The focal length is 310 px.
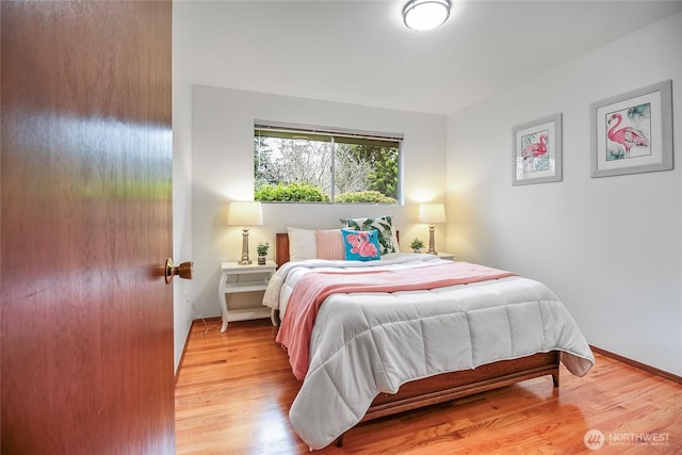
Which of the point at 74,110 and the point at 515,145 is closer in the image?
the point at 74,110

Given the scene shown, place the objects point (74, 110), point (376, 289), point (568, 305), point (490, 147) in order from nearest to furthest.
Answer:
point (74, 110) < point (376, 289) < point (568, 305) < point (490, 147)

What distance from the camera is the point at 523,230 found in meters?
3.29

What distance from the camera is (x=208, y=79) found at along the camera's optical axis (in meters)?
3.16

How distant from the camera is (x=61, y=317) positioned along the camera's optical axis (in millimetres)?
363

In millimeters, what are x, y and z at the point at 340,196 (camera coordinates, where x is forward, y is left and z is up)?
(3938, 7, 387)

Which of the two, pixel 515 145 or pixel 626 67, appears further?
pixel 515 145

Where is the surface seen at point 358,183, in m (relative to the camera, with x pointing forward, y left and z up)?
(4.05, -0.23, 0.56)

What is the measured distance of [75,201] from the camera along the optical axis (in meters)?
0.40

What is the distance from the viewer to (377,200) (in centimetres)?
411

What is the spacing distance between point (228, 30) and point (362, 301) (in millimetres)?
2192

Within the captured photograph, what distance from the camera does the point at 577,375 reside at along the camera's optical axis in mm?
1984

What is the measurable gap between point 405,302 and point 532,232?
7.26 feet

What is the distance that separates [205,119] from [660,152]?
390cm

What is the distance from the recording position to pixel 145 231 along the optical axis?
678 millimetres

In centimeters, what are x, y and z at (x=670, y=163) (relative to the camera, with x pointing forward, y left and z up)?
(217, -228, 44)

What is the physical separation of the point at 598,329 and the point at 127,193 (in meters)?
3.41

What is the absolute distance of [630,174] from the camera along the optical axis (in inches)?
94.3

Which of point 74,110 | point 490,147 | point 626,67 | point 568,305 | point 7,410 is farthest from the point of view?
point 490,147

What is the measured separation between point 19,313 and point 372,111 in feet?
13.3

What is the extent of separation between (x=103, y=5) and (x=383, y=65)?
2.74 m

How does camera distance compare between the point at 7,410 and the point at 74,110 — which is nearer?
the point at 7,410

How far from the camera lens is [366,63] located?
282cm
